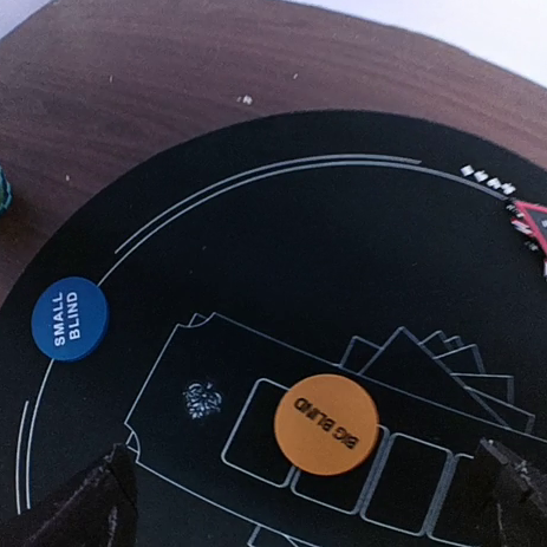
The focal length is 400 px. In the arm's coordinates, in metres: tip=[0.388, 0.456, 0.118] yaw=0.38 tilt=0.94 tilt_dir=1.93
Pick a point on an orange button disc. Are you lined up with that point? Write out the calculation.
Orange button disc: pixel (326, 416)
Spot straight below the gripper: (301, 474)
Offset right in the picture ≈ 0.012 m
Offset up in the picture ≈ 0.027 m
Picture right, in the arm's axes = (cos(yaw), sin(yaw)) = (cos(0.38), sin(0.38)) = (0.929, 0.371)
Picture up, in the arm's axes = (-sin(yaw), cos(yaw)) = (-0.371, 0.929)
Move = offset right · picture right + offset up · picture up = 0.012 · (0.929, 0.371) + 0.027 · (-0.371, 0.929) = (0.001, 0.030) m
New position = tip + move = (0.388, 0.456) + (0.001, 0.030) = (0.389, 0.486) m
Length of the move = √(0.001² + 0.030²) = 0.030 m
Lined up (within 0.02 m)? 0.030 ≥ 0.02, so no
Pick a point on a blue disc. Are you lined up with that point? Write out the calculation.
Blue disc: pixel (70, 317)
Spot straight below the gripper: (301, 474)
Offset right in the picture ≈ -0.125 m
Offset up in the picture ≈ 0.073 m
Picture right, in the arm's axes = (cos(yaw), sin(yaw)) = (cos(0.38), sin(0.38)) = (0.929, 0.371)
Picture up, in the arm's axes = (-sin(yaw), cos(yaw)) = (-0.371, 0.929)
Move = offset right · picture right + offset up · picture up = -0.125 · (0.929, 0.371) + 0.073 · (-0.371, 0.929) = (-0.143, 0.021) m
New position = tip + move = (0.388, 0.456) + (-0.143, 0.021) = (0.245, 0.477) m
Length of the move = √((-0.143)² + 0.021²) = 0.145 m
Lined up (within 0.02 m)? 0.145 ≥ 0.02, so no
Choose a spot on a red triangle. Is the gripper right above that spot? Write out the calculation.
Red triangle: pixel (534, 213)
Spot straight below the gripper: (301, 474)
Offset right in the picture ≈ 0.156 m
Offset up in the picture ≈ 0.145 m
Picture right, in the arm's axes = (cos(yaw), sin(yaw)) = (cos(0.38), sin(0.38)) = (0.929, 0.371)
Picture up, in the arm's axes = (-sin(yaw), cos(yaw)) = (-0.371, 0.929)
Move = offset right · picture right + offset up · picture up = 0.156 · (0.929, 0.371) + 0.145 · (-0.371, 0.929) = (0.091, 0.193) m
New position = tip + move = (0.388, 0.456) + (0.091, 0.193) = (0.479, 0.649) m
Length of the move = √(0.091² + 0.193²) = 0.213 m
Lined up (within 0.02 m)? 0.213 ≥ 0.02, so no
